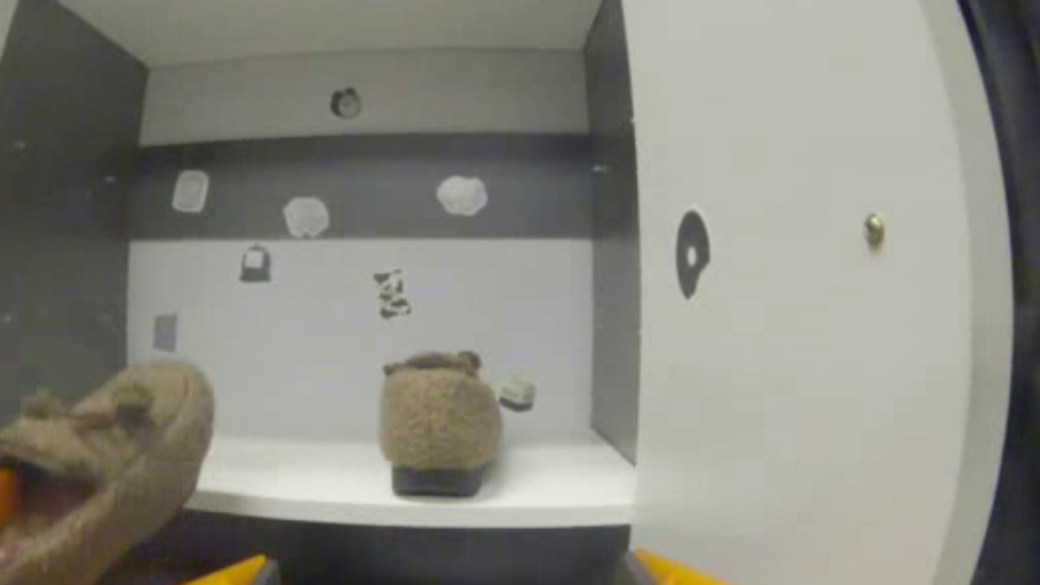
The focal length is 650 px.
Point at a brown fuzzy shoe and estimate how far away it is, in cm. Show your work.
Pixel: (436, 401)
Opposite edges: (381, 425), (500, 425)
Size in pixels = 500 - 381 = 119 px
True size ≈ 7.5 cm
Depth = focal length × true size / size in pixels = 650 × 7.5 / 119 = 41.0 cm
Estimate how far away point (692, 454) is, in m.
0.27
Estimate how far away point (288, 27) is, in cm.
58.9
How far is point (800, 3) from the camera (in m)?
0.16
